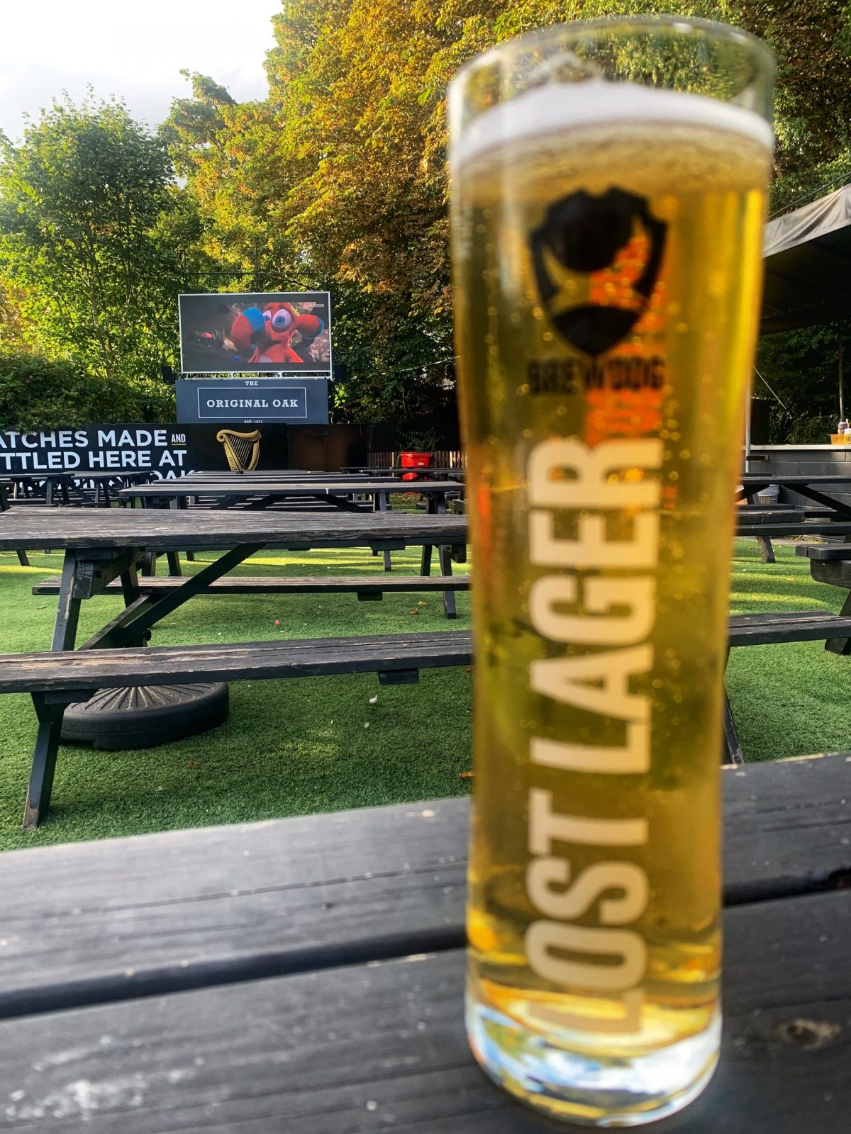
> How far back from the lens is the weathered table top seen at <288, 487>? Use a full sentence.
By my estimate, the weathered table top seen at <288, 487> is 4.55 metres from the camera.
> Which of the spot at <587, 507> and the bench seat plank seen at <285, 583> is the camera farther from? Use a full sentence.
Seen from the camera, of the spot at <587, 507> and the bench seat plank seen at <285, 583> the further one is the bench seat plank seen at <285, 583>.
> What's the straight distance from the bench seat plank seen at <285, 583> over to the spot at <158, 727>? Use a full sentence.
As the crow flies, the bench seat plank seen at <285, 583> to the spot at <158, 727> is 0.84 metres.
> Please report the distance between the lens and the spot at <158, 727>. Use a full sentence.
The distance from the camera to the spot at <158, 727> is 2.59 metres.
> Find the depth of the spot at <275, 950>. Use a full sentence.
The estimated depth of the spot at <275, 950> from the camera is 0.85 metres.
